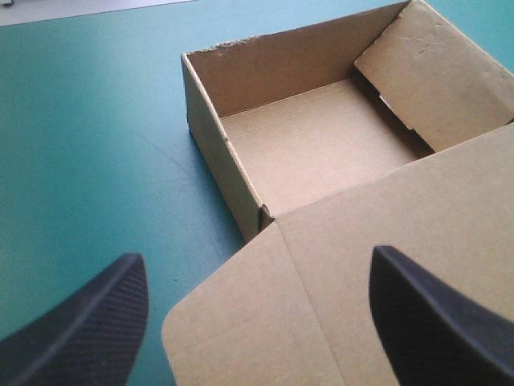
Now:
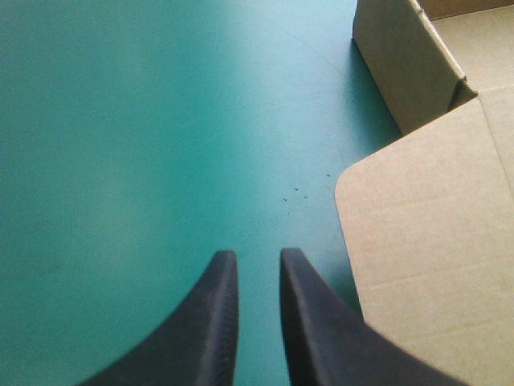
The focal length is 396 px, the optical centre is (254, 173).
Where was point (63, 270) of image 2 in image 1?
out of view
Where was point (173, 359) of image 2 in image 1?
on the gripper
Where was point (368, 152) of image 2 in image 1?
[211, 247]
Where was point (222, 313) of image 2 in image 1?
on the gripper
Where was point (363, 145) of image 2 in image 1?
[206, 240]
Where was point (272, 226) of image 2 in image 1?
hidden
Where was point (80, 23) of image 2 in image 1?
out of view
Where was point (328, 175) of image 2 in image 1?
[177, 277]
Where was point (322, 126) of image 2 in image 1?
[168, 226]
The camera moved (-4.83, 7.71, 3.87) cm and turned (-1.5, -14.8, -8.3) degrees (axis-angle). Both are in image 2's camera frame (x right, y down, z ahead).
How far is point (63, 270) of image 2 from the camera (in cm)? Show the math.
Same point in image 1: out of view, so can't triangulate
Depth by eye ≈ 30.0 cm
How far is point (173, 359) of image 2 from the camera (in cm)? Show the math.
Same point in image 1: it moves with the camera, so can't triangulate
Depth by eye ≈ 6.6 cm
